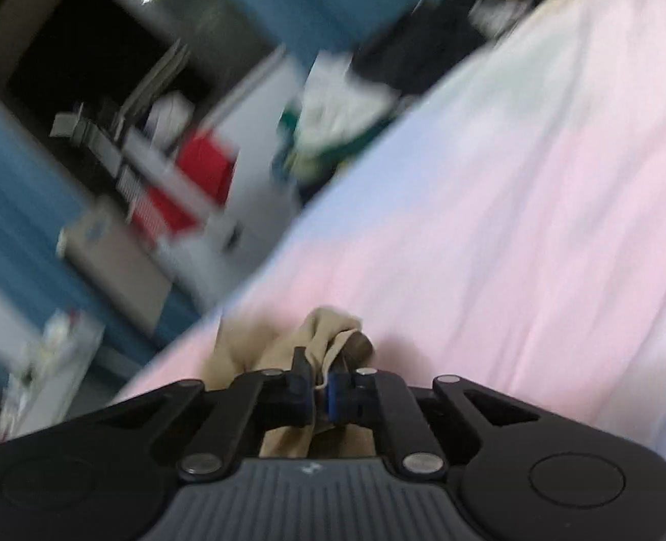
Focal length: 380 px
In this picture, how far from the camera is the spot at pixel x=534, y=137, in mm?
Roughly 253 mm.
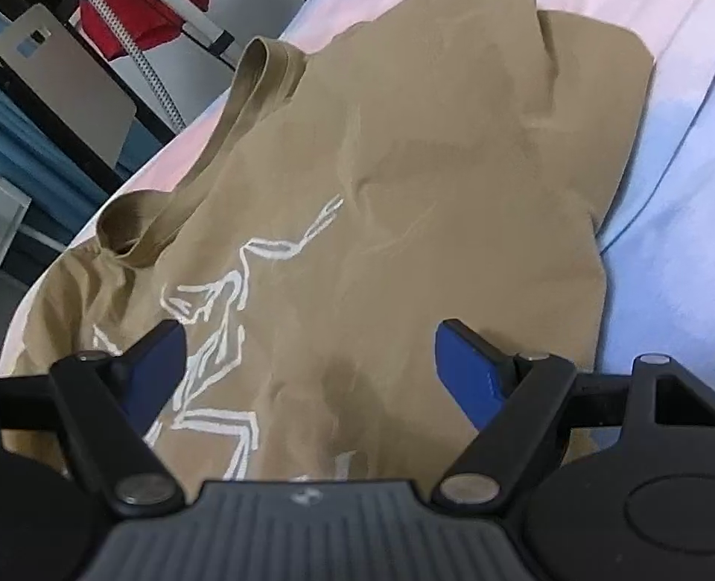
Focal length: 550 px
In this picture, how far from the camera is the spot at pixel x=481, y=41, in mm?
Roughly 229 mm.
